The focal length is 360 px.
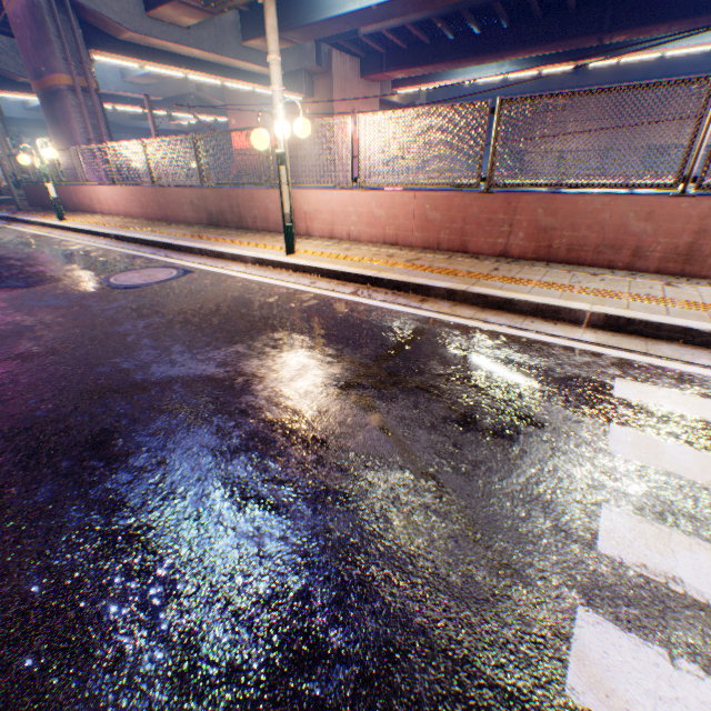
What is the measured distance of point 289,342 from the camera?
12.2ft

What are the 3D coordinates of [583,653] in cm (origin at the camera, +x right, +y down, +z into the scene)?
(84, 109, 130)

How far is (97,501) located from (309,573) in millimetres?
1274

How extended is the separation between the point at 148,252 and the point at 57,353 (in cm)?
538

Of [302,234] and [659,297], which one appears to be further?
[302,234]

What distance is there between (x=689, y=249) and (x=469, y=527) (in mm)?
5249

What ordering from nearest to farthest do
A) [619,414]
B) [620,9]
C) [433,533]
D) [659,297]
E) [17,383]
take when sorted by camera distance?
[433,533], [619,414], [17,383], [659,297], [620,9]

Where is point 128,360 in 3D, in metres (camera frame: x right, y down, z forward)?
(-2.19, 0.05, 3.42)

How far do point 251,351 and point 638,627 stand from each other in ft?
10.6

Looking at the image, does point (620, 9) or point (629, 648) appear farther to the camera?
point (620, 9)

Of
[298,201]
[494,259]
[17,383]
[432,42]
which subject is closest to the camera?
[17,383]

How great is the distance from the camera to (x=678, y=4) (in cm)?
1775

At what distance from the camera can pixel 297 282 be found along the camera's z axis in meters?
5.71

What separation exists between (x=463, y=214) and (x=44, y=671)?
6.66 m

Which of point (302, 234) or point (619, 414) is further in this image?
point (302, 234)

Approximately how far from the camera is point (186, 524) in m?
1.81

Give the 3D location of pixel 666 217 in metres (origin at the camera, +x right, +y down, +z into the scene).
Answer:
(4.06, -1.81, 4.64)

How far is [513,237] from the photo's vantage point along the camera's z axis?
18.9 ft

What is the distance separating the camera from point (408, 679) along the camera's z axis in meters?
1.25

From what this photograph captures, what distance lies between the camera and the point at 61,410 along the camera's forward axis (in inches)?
106

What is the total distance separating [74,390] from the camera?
2.96 metres

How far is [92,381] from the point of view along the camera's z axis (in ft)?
10.1

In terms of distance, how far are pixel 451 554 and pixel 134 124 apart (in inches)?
2473
